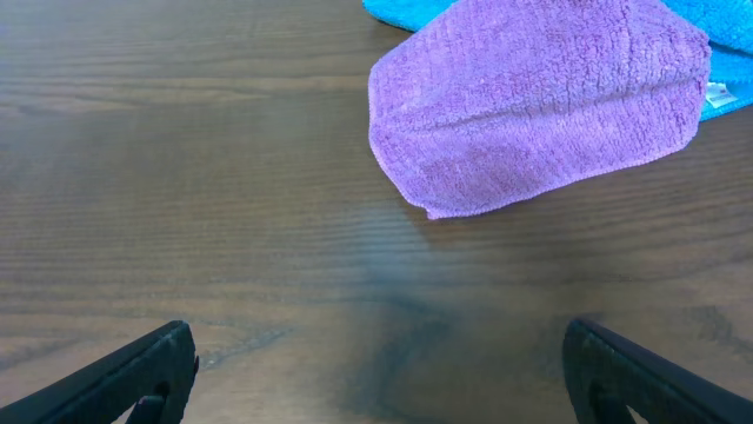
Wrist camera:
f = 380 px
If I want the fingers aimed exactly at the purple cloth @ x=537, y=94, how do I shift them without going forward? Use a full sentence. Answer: The end effector points straight at the purple cloth after shifting 9.5 cm right and 4.0 cm up.
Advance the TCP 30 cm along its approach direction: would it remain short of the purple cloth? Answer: no
